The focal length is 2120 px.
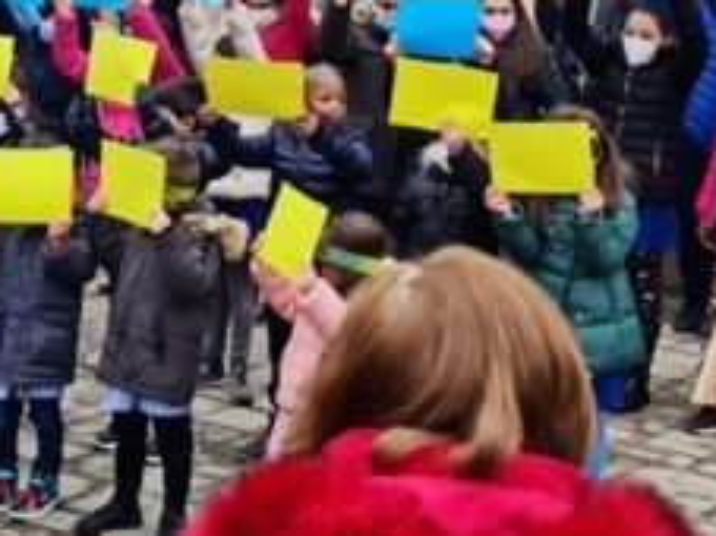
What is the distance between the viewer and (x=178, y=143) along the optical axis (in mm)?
6553

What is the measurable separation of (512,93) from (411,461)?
6.13 m

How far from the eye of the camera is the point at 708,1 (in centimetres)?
942

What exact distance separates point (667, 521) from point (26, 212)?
168 inches

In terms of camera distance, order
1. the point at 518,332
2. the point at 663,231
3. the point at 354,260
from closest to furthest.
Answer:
the point at 518,332
the point at 354,260
the point at 663,231

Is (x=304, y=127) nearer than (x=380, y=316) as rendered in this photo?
No

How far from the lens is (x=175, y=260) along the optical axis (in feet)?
20.7

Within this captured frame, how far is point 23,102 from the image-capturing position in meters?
8.33

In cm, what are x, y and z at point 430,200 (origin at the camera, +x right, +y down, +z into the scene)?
(25, -24, 750)

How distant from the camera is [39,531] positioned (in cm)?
664

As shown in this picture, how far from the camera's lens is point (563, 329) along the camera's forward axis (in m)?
2.51

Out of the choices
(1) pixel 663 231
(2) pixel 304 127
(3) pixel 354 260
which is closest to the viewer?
(3) pixel 354 260

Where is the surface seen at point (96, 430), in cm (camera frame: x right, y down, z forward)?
(-97, 61, 786)

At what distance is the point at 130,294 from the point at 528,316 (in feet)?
13.2

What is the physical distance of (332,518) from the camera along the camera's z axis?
2.17 meters

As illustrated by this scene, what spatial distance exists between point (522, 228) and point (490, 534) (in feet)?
15.5

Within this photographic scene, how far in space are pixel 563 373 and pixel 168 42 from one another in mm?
6860

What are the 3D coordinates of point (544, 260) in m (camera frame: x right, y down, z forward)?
(0.59, -0.03, 6.90)

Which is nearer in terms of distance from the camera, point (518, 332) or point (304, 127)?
point (518, 332)

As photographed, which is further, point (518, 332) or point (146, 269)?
point (146, 269)

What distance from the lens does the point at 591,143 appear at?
6.66 metres

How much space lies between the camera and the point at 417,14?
7.75 metres

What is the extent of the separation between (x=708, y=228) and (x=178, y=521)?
131 inches
